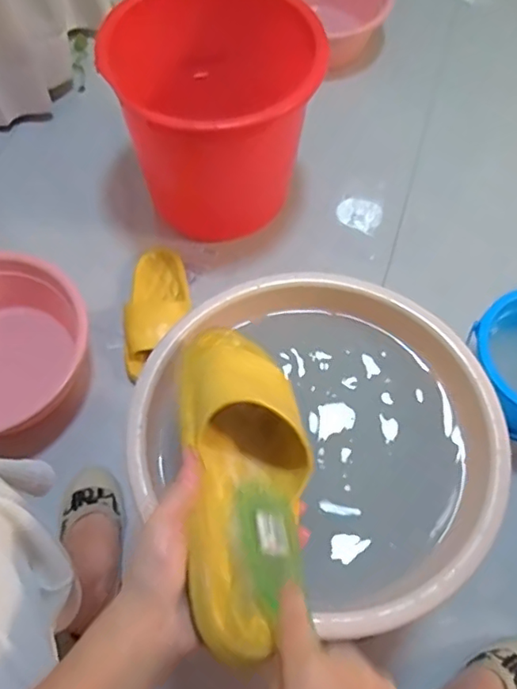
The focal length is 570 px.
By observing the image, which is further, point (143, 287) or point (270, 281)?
point (143, 287)

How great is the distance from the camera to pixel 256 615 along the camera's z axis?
352 mm

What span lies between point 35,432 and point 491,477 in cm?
65.3

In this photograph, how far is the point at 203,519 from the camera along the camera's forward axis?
0.381 meters

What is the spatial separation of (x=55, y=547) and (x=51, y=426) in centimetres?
46.3

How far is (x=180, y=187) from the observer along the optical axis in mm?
908

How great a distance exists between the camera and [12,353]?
95.9 centimetres

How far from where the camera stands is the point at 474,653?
0.720 metres

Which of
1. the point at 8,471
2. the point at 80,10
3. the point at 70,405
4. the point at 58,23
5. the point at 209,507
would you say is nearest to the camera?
the point at 209,507

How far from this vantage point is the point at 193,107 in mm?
971

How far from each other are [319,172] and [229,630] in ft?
2.930

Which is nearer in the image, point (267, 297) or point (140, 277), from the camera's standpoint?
point (267, 297)

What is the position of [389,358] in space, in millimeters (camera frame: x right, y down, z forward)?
(131, 15, 569)

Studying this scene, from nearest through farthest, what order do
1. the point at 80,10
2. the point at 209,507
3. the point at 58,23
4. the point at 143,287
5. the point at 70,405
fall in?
the point at 209,507 → the point at 70,405 → the point at 143,287 → the point at 58,23 → the point at 80,10

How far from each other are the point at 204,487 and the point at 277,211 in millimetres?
738

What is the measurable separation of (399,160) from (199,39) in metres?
0.443

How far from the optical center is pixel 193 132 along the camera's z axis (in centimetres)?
78.4

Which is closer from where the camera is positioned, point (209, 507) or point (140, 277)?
point (209, 507)

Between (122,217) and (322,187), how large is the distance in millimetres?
413

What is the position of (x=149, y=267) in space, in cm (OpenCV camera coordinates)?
(-19.1, -13.4, 99.2)

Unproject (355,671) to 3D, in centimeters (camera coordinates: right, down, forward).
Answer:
(5.0, 16.9, 28.5)

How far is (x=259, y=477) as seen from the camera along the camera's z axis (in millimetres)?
429

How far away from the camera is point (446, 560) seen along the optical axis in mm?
452
